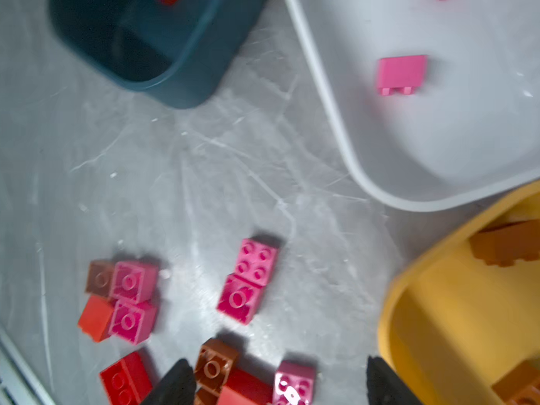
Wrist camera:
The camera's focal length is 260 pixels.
If the red lego seen at (125, 380) and the pink brick seen at (295, 378) are sorted by x with reverse=True, which ends up last, the pink brick seen at (295, 378) or the red lego seen at (125, 380)?
Answer: The red lego
Looking through the wrist camera, on which side of the gripper would you find the red lego seen at (125, 380): right or left?
Answer: Left
If the yellow bin seen at (469, 317) gets towed away from the middle of the image, which side goes first, right or left?
Answer: Right
